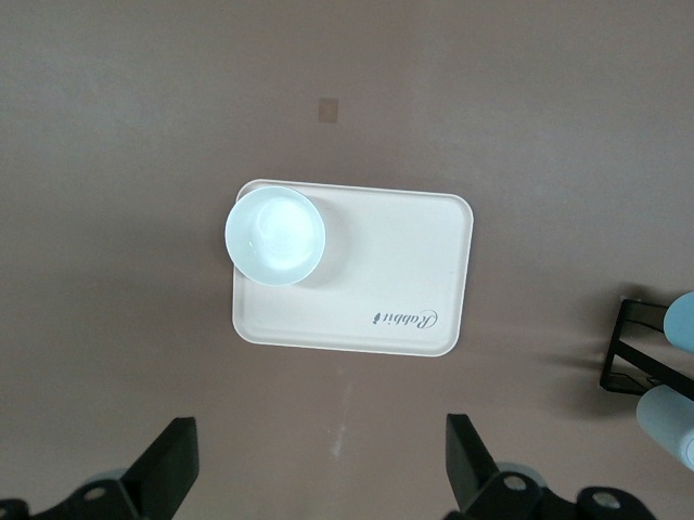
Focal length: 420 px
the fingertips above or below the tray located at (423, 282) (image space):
below
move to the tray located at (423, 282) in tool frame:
10.7cm to the right, 0.4cm up and 40.2cm forward
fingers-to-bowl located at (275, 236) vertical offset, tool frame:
6.5cm up
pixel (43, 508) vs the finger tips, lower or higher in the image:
lower
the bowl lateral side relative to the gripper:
left
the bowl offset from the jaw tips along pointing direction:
38.4cm
